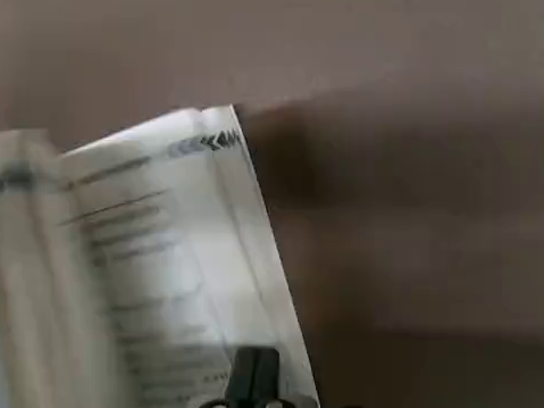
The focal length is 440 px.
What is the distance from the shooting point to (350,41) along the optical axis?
12.3 centimetres

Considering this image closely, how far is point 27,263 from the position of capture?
0.15m

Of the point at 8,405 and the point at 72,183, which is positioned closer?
the point at 8,405

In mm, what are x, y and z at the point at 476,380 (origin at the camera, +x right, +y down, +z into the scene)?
(59, 51, 124)

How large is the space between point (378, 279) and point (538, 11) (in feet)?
0.26

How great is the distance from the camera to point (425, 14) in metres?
0.11

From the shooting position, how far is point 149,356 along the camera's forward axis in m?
0.16

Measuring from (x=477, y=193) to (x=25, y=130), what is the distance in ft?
0.68

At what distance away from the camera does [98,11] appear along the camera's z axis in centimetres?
17.3

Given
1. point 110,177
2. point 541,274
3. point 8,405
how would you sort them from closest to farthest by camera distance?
point 541,274, point 8,405, point 110,177

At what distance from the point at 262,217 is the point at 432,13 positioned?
0.08 m

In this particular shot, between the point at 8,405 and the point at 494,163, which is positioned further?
the point at 8,405

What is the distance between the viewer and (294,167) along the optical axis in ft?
0.46

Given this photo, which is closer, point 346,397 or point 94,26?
point 346,397

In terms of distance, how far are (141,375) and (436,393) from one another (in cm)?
10.5

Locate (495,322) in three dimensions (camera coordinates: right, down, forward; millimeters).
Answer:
(61, 32, 118)

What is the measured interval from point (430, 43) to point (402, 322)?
80 mm

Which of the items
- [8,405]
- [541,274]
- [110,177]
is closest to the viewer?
[541,274]

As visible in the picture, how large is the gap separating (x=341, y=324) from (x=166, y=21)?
12.1 centimetres

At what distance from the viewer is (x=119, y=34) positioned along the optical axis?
0.558ft

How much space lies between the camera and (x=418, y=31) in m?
0.11

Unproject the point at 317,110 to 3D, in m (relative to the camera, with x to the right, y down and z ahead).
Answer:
(0.014, -0.028, 0.133)

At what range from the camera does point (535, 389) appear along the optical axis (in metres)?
0.12
